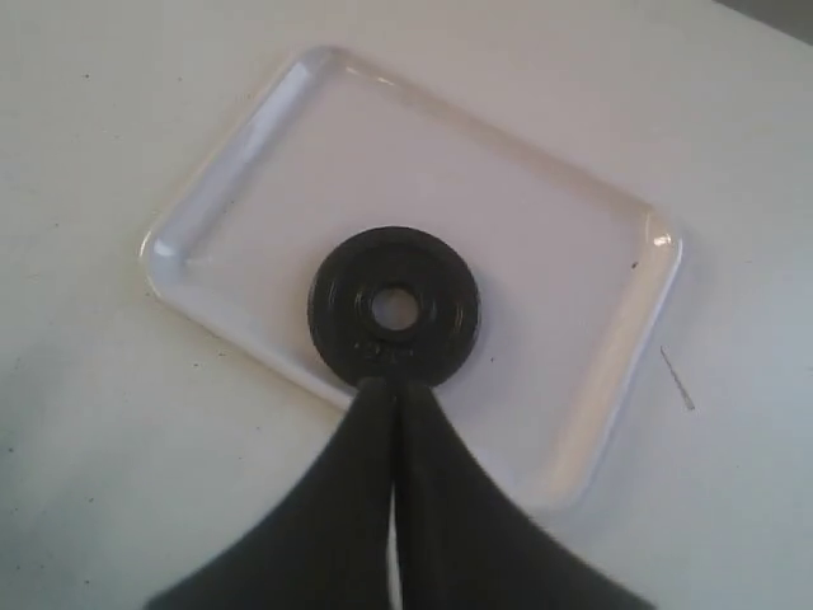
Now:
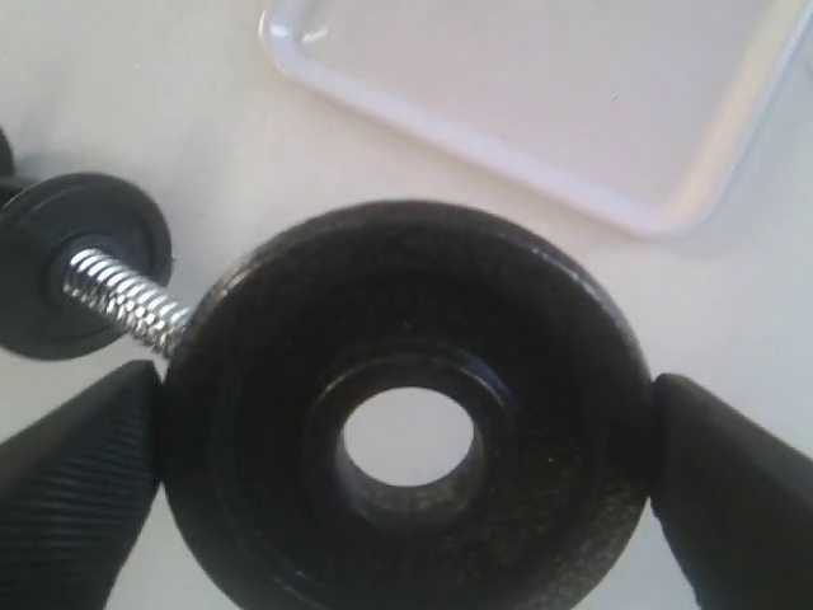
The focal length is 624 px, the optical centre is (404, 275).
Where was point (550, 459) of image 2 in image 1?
moved
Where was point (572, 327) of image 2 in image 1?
moved
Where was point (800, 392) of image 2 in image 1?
out of view
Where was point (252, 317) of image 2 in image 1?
moved
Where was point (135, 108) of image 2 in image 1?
out of view
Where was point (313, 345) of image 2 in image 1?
moved
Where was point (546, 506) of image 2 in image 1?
out of view
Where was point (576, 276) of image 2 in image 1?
moved
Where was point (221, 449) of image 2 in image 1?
moved
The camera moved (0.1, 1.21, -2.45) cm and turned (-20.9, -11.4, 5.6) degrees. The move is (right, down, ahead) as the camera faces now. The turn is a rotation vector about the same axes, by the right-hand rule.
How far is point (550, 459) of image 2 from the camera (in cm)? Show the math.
Same point in image 1: it moved, so can't triangulate
Estimated depth ≈ 10.3 cm
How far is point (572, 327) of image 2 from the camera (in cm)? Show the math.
Same point in image 1: it moved, so can't triangulate
Estimated depth ≈ 9.8 cm
